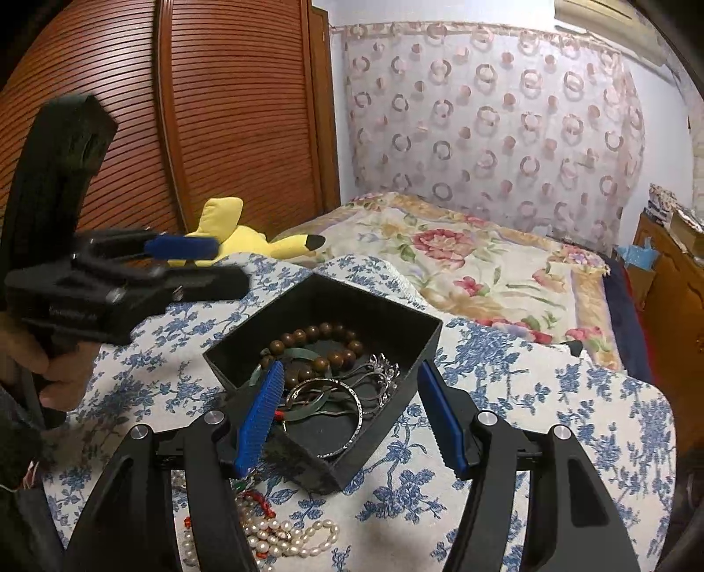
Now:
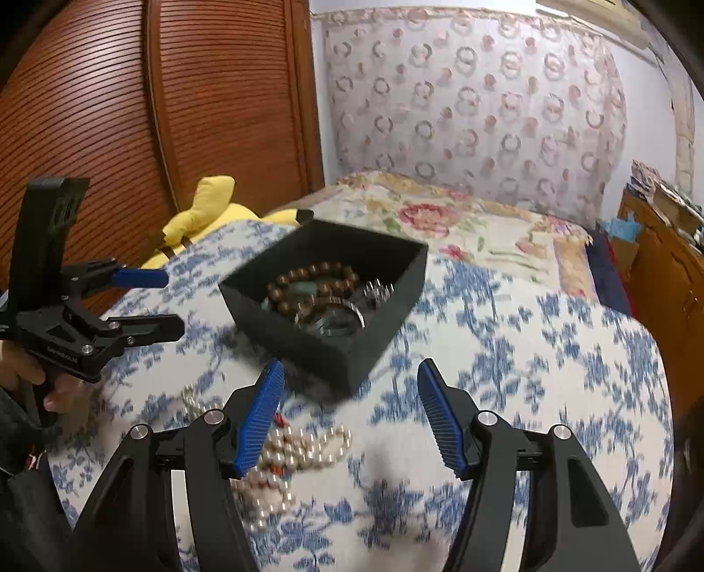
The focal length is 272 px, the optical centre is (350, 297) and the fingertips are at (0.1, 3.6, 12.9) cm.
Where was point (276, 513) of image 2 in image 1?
out of view
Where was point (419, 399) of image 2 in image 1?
[414, 496]
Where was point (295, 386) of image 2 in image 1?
[284, 472]
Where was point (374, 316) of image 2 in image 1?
[374, 409]
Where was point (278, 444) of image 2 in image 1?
[262, 535]
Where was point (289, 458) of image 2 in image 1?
[273, 547]
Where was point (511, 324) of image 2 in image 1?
[525, 406]
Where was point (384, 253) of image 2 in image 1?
[393, 322]
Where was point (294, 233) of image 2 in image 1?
[292, 289]
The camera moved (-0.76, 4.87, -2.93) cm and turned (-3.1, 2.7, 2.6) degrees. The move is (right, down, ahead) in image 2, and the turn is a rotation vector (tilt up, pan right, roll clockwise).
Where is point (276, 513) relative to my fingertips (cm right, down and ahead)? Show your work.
In image 1: out of view, so can't triangulate
Estimated depth ~ 12.0 cm
Right of the camera ~ -4.4 cm
Down from the camera ~ 13.1 cm
From the fingertips = (right, down, depth) - fingertips = (-4.4, 13.1, 12.0) - (0.1, 3.6, 12.9) = (-4.5, 9.5, -0.9) cm
Between the fingers? no
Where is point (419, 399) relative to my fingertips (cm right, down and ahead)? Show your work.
In image 1: (414, 496)
Lens distortion: too large to triangulate
Estimated depth ~ 17.7 cm
Right of the camera ~ 4.8 cm
Down from the camera ~ 7.2 cm
From the fingertips = (right, down, depth) - fingertips = (4.8, 7.2, 17.7) - (0.1, 3.6, 12.9) = (4.7, 3.6, 4.8) cm
Between the fingers? no
